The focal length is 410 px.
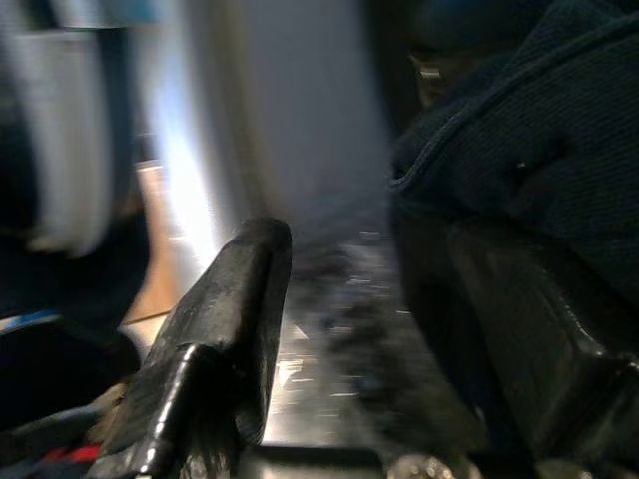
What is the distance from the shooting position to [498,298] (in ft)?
0.261

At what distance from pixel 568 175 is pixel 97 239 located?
262 millimetres

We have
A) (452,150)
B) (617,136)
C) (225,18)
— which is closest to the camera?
(617,136)

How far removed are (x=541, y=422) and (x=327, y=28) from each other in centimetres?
19.3

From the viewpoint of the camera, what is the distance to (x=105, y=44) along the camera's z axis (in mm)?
178

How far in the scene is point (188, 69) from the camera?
16.7cm

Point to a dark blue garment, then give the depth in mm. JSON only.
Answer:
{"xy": [519, 130], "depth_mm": 73}

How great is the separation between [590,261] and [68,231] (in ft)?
0.864

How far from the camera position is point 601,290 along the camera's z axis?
0.208 feet

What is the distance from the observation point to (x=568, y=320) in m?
0.061

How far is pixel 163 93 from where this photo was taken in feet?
0.581

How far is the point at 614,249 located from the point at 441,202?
0.044 meters

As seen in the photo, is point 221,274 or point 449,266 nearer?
point 221,274

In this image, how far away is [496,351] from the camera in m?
0.081

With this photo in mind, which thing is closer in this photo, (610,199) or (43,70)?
(610,199)

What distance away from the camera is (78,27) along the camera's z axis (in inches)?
6.45

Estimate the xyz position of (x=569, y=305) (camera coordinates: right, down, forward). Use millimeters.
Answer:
(39, 11, 62)

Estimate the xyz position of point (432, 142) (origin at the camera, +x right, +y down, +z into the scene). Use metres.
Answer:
(0.026, -0.022, 0.094)
